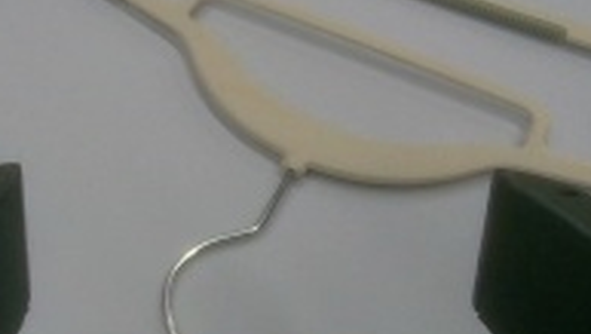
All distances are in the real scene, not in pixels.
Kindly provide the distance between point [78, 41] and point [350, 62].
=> roughly 4.5 inches
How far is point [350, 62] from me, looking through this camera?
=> roughly 11.2 inches
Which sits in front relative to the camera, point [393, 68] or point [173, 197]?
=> point [173, 197]
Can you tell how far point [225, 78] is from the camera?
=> roughly 10.4 inches
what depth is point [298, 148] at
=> roughly 9.8 inches
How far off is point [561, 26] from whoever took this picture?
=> roughly 12.1 inches
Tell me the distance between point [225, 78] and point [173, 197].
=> roughly 2.3 inches
